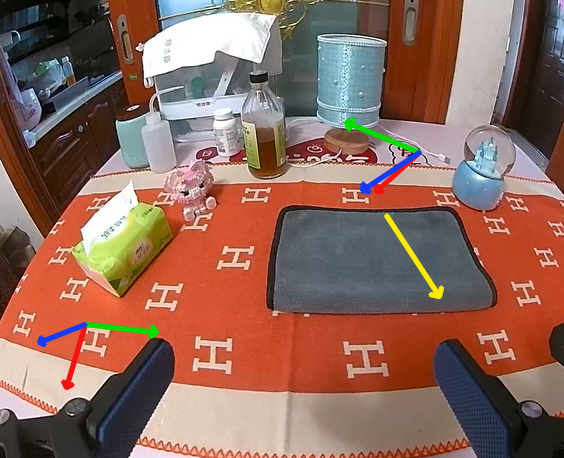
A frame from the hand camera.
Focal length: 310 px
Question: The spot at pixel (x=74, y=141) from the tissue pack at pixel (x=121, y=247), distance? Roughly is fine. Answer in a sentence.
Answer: In the real scene, the spot at pixel (x=74, y=141) and the tissue pack at pixel (x=121, y=247) are separated by 145 cm, point to point.

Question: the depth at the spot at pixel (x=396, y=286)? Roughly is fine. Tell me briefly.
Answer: The spot at pixel (x=396, y=286) sits 36 cm from the camera.

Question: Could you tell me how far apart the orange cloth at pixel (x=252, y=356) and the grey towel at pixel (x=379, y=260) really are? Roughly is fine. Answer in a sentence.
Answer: Taking depth into account, the orange cloth at pixel (x=252, y=356) and the grey towel at pixel (x=379, y=260) are 21 cm apart.

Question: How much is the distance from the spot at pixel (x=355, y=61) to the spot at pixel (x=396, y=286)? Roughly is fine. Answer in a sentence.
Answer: Taking depth into account, the spot at pixel (x=355, y=61) and the spot at pixel (x=396, y=286) are 40 cm apart.

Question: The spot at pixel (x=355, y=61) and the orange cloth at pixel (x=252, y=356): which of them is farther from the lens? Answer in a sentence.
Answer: Of the two, the spot at pixel (x=355, y=61) and the orange cloth at pixel (x=252, y=356), the farther is the spot at pixel (x=355, y=61).

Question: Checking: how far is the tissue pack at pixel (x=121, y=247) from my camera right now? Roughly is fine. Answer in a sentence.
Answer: The tissue pack at pixel (x=121, y=247) has a depth from the camera of 38 cm.

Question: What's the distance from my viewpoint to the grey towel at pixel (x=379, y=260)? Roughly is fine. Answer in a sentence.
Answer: The estimated depth of the grey towel at pixel (x=379, y=260) from the camera is 40 cm.

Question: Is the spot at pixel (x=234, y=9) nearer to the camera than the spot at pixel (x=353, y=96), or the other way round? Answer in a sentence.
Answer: When the spot at pixel (x=353, y=96) and the spot at pixel (x=234, y=9) are compared by distance to the camera, the closer is the spot at pixel (x=353, y=96).

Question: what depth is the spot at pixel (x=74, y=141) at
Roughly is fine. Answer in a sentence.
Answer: The range from the camera to the spot at pixel (x=74, y=141) is 138 cm.

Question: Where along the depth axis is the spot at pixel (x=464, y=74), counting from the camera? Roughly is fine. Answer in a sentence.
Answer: From the viewpoint of this photo, the spot at pixel (x=464, y=74) is 67 cm away.

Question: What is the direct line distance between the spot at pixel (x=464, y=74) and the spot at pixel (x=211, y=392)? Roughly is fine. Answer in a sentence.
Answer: The distance from the spot at pixel (x=464, y=74) to the spot at pixel (x=211, y=392) is 91 cm.

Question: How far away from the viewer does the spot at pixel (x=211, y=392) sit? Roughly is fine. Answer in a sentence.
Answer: The camera is separated from the spot at pixel (x=211, y=392) by 29 cm.

